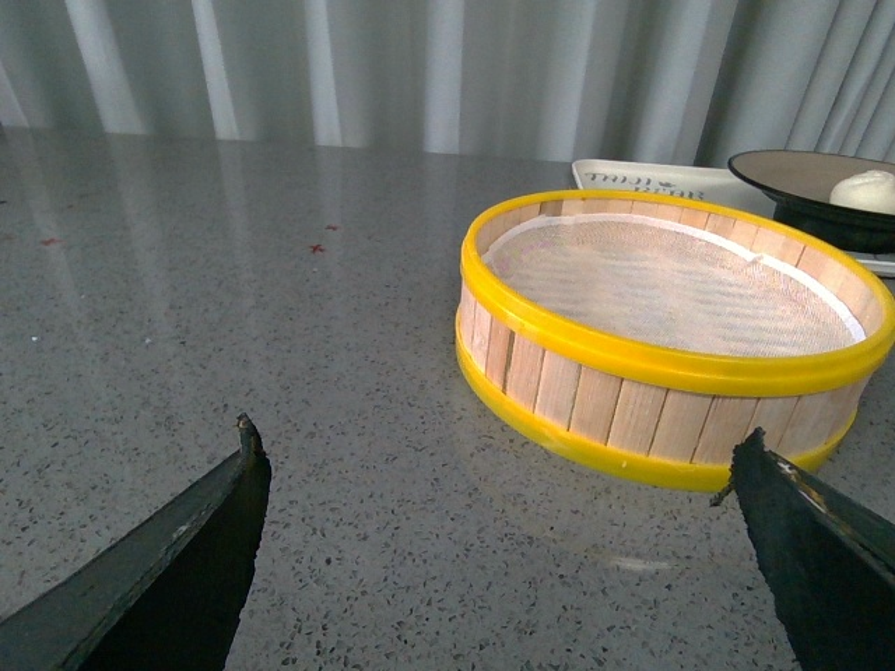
- the round yellow-rimmed wooden-slat steamer basket at pixel column 650, row 413 distance (gripper tips): 0.146 metres
